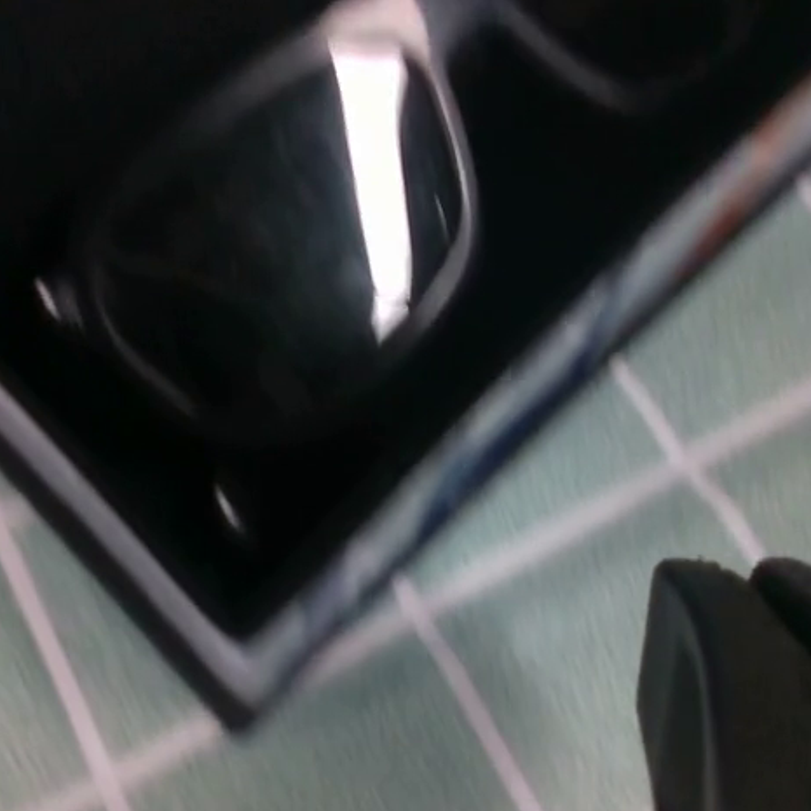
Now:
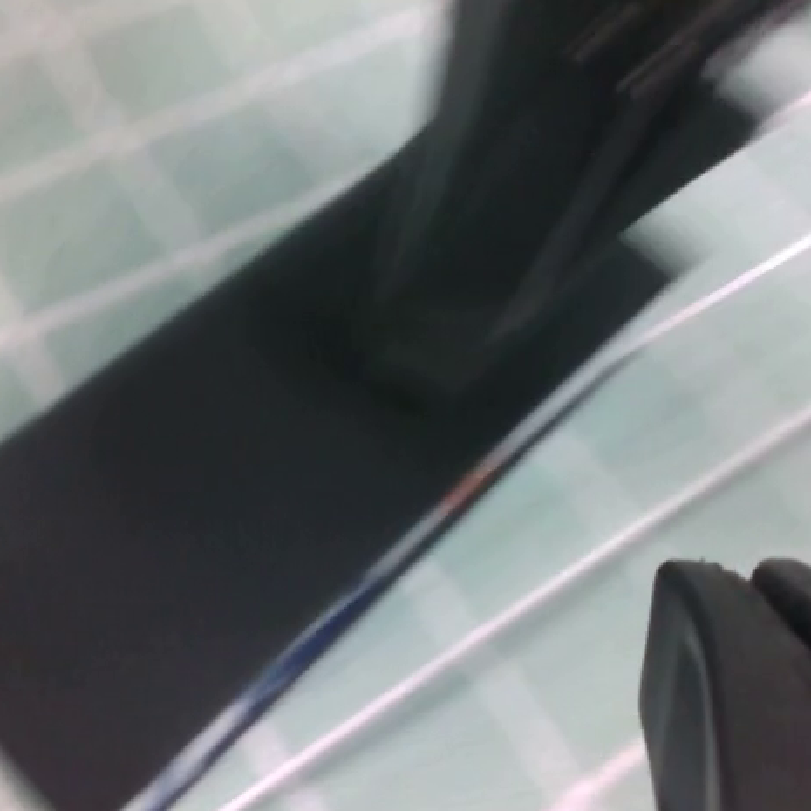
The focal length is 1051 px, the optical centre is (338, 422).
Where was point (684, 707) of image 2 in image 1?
on the gripper
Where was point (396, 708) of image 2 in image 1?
[548, 537]
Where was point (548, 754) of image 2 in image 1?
hidden
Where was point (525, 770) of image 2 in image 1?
hidden
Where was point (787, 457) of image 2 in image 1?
out of view
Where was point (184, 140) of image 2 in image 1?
out of view
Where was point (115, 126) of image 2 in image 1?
out of view
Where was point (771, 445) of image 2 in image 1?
out of view
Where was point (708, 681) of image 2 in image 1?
on the gripper
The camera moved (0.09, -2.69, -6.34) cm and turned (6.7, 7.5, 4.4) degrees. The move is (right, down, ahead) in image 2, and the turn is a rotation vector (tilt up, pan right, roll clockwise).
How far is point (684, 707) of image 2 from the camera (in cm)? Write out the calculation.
Match in image 1: it moves with the camera, so can't triangulate
Estimated depth: about 9.8 cm
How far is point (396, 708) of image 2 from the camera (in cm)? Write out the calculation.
Match in image 1: (548, 537)
Lens distortion: small
With the camera's turn undone = (548, 537) rotated by (-6.7, -7.5, -4.4) degrees = (423, 649)
Shift in y = 649 - 708 = -59 px
Pixels from centre = 649 - 422 = 227 px
Depth = (focal length * move down - pixels from centre * move ahead) / shift = (1051 * (-2.69) - 227 * (-6.34)) / (-59) = (-2827.19 - (-1439.18)) / (-59) = -1388.01 / (-59) = 23.5 cm
